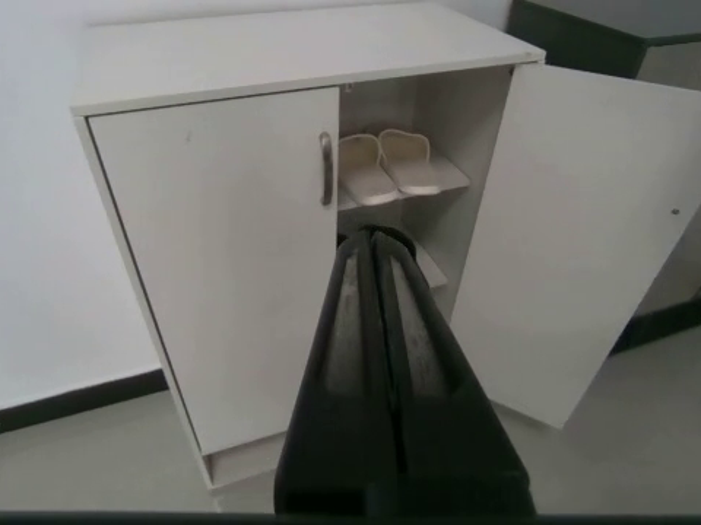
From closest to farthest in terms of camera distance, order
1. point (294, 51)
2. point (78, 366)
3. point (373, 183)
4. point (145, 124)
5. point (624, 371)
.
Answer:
point (145, 124)
point (294, 51)
point (373, 183)
point (78, 366)
point (624, 371)

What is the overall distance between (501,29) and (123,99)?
2.058 feet

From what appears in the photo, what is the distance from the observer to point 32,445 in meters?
0.874

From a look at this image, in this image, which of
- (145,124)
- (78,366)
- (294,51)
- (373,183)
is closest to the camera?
(145,124)

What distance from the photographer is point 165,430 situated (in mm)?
912

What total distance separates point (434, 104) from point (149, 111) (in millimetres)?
467

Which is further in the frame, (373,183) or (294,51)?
(373,183)

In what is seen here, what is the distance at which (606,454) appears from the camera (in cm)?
94.6

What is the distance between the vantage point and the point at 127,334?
2.835ft

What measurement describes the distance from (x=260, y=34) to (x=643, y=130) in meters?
0.423

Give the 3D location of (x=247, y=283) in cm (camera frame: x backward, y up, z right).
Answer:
(-55.1, -2.5, -12.1)

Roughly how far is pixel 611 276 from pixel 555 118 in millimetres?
218

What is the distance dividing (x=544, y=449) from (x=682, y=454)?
27.8 centimetres

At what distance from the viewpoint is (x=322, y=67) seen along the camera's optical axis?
1.485 feet

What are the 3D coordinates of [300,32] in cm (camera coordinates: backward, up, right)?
(-54.5, 26.3, -5.9)

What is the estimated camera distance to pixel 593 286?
634 millimetres

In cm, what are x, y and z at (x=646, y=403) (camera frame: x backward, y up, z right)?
(-103.5, -30.2, 63.0)

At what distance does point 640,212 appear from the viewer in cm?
55.4

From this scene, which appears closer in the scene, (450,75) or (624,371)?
(450,75)

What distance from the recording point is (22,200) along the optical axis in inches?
25.68

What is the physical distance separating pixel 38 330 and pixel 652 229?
3.018 feet

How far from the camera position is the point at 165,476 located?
2.798 feet

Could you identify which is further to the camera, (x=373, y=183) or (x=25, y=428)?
(x=25, y=428)
